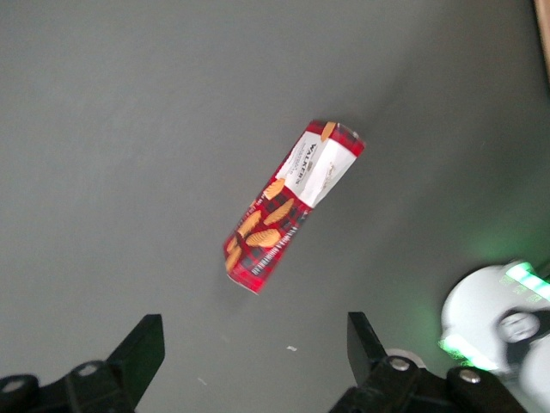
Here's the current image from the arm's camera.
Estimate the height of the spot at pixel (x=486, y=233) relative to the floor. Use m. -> 0.000
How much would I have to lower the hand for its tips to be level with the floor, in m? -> 0.297
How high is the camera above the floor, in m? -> 0.442
